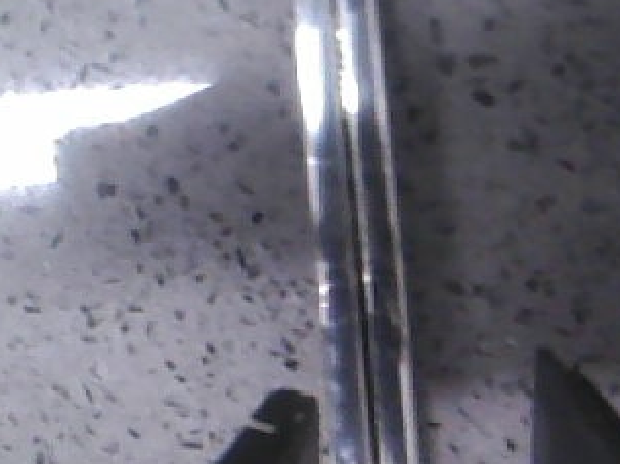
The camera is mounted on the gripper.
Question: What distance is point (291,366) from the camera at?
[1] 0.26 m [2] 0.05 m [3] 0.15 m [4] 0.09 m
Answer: [3]

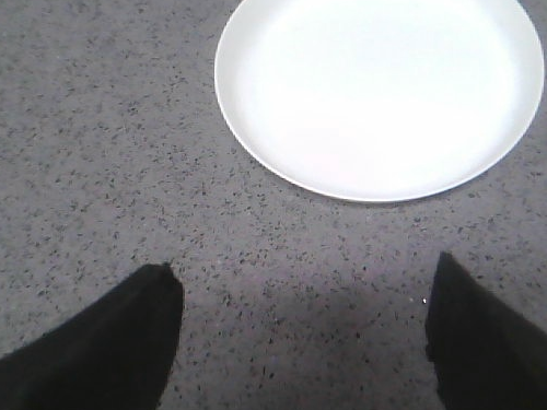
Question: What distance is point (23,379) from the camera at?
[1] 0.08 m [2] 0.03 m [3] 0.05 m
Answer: [1]

